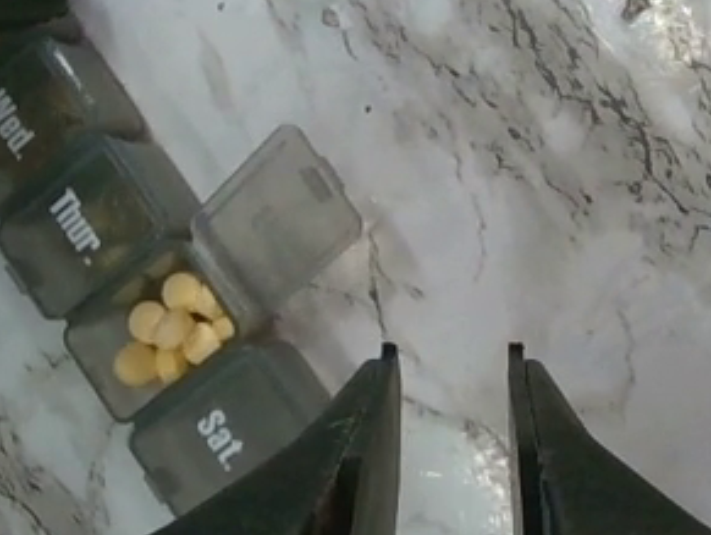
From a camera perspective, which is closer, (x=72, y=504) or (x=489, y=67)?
(x=489, y=67)

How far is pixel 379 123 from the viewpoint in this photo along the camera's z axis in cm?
22.2

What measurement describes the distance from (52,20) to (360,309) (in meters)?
0.097

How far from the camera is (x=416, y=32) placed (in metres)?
0.218

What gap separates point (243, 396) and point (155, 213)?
0.146 feet

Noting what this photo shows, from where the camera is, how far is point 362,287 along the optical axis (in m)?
0.226

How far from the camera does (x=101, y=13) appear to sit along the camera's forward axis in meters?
0.245

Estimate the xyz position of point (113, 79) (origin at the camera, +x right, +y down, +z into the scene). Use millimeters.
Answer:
(-57, -45, 240)

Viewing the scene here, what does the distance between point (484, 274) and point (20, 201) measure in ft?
0.348

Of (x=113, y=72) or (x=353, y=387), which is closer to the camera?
(x=353, y=387)

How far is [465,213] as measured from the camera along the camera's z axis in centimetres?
21.7

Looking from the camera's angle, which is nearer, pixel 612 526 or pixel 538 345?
pixel 612 526

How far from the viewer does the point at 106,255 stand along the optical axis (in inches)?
8.72

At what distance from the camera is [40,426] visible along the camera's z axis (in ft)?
0.849

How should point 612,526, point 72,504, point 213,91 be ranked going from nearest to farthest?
point 612,526 → point 213,91 → point 72,504

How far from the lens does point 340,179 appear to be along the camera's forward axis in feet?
0.743

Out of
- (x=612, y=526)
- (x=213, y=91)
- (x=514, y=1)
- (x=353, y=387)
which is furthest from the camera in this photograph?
(x=213, y=91)

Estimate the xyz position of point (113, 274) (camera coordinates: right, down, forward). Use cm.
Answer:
(-5.3, 0.2, 22.2)

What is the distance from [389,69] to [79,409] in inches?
4.60

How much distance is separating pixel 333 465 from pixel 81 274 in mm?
136

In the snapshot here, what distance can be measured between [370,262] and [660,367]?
7.0 cm

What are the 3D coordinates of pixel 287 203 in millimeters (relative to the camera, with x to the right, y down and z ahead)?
(-15, -15, 229)

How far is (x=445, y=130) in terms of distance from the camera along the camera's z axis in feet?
0.713
